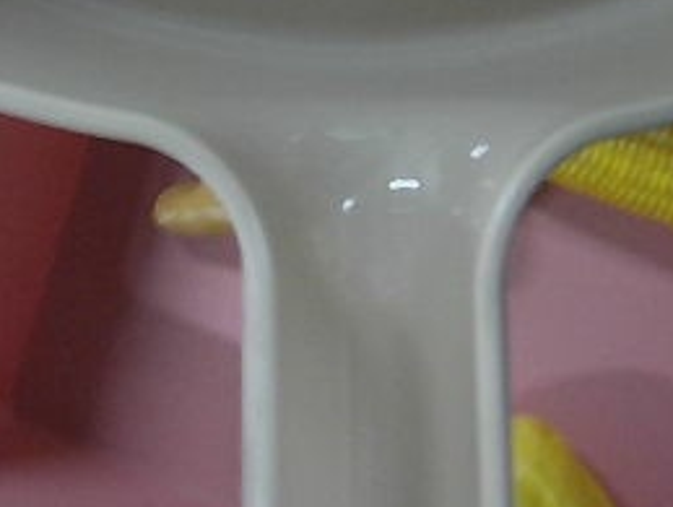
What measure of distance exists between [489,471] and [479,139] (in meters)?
0.036

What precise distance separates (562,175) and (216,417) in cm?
17.7

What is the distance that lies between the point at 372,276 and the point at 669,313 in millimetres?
361

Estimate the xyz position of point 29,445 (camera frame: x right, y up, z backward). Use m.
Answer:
(-0.128, -0.080, -0.512)

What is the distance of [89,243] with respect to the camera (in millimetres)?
517

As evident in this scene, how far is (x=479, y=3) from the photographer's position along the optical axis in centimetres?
17.7

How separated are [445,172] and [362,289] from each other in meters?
0.016

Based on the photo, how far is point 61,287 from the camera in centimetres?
52.3

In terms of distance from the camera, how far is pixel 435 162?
13.5 cm

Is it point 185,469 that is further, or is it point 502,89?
point 185,469

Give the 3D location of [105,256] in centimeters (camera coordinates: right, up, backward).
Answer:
(-9.9, -0.1, -51.7)

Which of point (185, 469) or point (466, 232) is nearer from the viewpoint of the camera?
point (466, 232)

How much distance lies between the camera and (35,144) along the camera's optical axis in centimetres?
47.5

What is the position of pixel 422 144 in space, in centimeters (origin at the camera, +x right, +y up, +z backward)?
(1.0, 1.2, -13.7)

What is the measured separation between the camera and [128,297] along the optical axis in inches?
20.36

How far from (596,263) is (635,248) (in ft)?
0.052

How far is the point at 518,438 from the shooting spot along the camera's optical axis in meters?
0.457

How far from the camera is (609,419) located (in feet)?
1.570

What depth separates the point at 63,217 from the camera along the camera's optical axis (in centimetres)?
51.4
